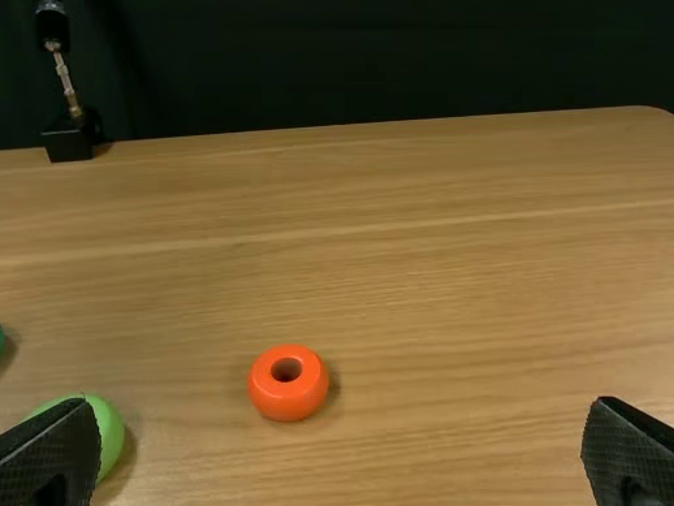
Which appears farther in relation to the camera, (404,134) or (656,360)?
(404,134)

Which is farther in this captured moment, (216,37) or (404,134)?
(216,37)

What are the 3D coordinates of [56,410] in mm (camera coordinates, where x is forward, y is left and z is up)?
(86, 48, -27)

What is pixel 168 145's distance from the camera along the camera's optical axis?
57.7cm

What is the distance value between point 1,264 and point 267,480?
0.29 m

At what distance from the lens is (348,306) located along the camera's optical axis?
34.3cm

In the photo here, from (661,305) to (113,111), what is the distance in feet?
2.12

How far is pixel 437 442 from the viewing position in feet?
0.84

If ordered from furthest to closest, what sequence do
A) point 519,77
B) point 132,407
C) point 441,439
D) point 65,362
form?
point 519,77, point 65,362, point 132,407, point 441,439

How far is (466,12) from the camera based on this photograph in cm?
62.4

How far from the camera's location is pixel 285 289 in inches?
14.16

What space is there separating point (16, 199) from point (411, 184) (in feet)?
1.25

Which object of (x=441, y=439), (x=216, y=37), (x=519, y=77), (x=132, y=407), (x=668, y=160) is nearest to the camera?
(x=441, y=439)

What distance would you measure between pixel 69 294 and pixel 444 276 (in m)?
0.27

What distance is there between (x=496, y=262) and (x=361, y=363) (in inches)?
5.64

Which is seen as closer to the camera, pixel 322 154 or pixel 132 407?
pixel 132 407

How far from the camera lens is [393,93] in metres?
0.67

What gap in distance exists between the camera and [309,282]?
0.37 metres

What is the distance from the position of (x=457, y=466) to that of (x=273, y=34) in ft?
1.79

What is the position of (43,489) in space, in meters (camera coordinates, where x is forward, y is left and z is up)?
(0.082, 0.048, -0.039)

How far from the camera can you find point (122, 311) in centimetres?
34.6

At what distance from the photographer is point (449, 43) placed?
0.64 meters

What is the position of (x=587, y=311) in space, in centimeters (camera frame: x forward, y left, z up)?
(33.3, -16.5, -3.9)
